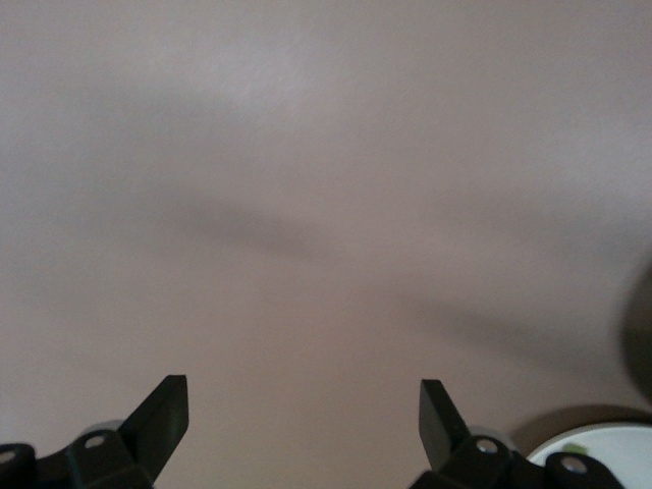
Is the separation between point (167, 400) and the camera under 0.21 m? Yep
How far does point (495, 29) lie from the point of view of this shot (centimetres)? 28.5 cm
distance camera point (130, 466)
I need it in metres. 0.093 m
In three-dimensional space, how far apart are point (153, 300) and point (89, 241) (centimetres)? 9.1 cm
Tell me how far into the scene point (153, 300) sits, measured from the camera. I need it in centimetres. 41.1 cm
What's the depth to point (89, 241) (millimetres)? 411 mm
